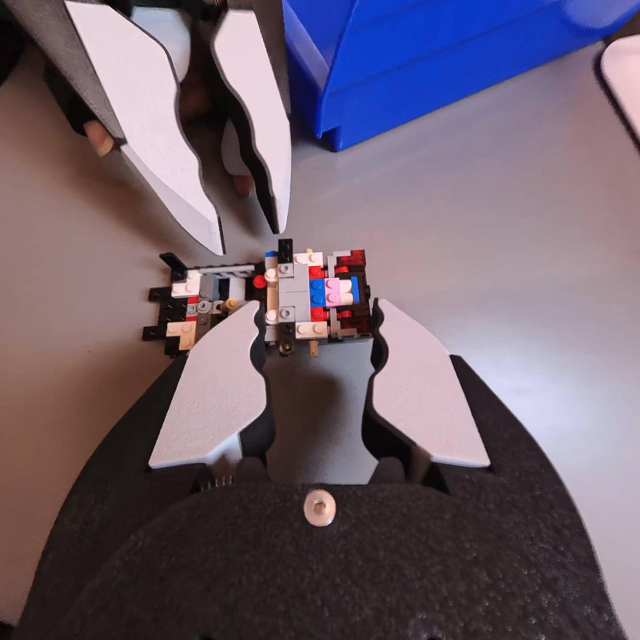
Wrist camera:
In this photo, of the spot at pixel (288, 179) and the spot at pixel (584, 243), the one closer to the camera is the spot at pixel (288, 179).
Depth-wise, of the spot at pixel (151, 375) and the spot at pixel (47, 12), the nearer is the spot at pixel (47, 12).
The camera sees the spot at pixel (211, 276) at a depth of 6.2 inches.
Measured from the camera, the spot at pixel (25, 231) is 6.7 inches away.
The Euclidean distance from the spot at pixel (584, 243) to the spot at pixel (151, 375) measures 11.7 inches.
